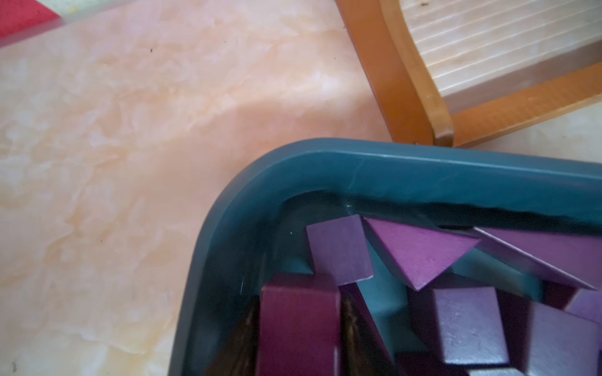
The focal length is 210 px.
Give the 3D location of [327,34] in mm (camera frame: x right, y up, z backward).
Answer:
(23, 108, -163)

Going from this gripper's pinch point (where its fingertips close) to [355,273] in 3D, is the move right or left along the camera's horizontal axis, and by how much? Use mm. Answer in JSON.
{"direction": "right", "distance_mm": 27}

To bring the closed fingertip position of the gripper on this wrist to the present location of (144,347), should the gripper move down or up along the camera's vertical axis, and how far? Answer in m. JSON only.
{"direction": "down", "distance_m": 0.049}

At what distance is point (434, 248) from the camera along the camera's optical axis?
0.10 m

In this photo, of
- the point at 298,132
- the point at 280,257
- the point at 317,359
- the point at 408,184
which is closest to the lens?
the point at 317,359

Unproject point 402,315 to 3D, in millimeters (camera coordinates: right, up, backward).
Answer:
(57, -67, -114)

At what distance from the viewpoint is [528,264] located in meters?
0.10

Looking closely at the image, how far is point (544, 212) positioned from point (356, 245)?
90 mm

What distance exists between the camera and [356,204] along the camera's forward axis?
0.12m

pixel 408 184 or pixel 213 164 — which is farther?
pixel 213 164

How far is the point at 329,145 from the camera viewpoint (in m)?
0.08

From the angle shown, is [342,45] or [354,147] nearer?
[354,147]

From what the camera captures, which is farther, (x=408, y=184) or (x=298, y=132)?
(x=298, y=132)

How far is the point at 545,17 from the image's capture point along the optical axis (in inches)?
5.89

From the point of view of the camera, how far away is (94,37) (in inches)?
7.10

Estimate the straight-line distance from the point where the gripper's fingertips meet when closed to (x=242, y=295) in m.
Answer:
0.03

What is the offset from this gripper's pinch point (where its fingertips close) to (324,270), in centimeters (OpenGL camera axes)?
(1.3, 1.2, -0.4)

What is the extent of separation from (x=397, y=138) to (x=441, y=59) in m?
0.07

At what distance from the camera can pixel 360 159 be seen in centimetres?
7.8

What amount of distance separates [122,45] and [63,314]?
196mm

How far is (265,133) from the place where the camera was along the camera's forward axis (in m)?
0.15

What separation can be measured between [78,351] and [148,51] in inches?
8.28

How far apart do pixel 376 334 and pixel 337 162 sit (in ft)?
0.20

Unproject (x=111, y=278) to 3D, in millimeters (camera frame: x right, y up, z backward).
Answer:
(-128, -62, -145)

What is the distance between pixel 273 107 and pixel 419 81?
9.4 cm

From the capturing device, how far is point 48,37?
0.18 m

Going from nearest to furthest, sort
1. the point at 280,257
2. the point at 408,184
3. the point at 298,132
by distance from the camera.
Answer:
the point at 408,184
the point at 280,257
the point at 298,132
